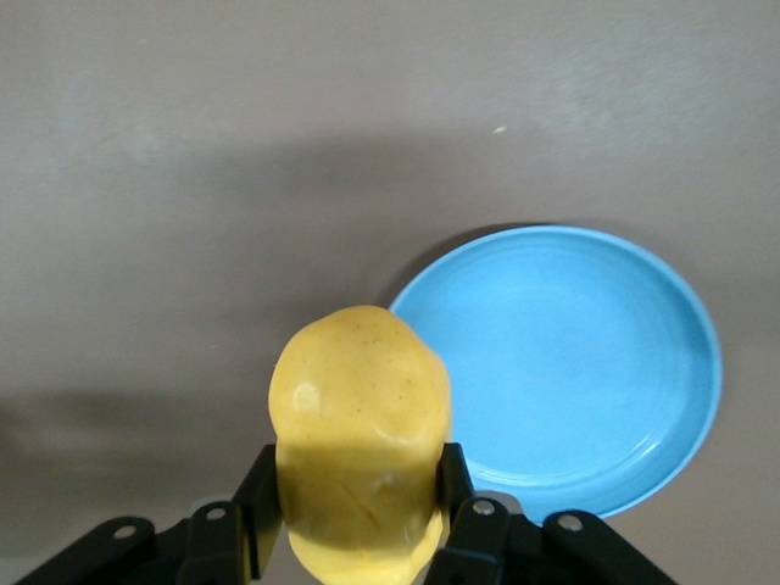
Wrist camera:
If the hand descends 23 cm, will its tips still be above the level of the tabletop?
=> Nope
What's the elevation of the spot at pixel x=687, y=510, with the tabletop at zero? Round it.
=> Approx. 0 cm
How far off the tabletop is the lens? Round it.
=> Approx. 28 cm
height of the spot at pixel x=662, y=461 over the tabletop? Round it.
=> Approx. 2 cm
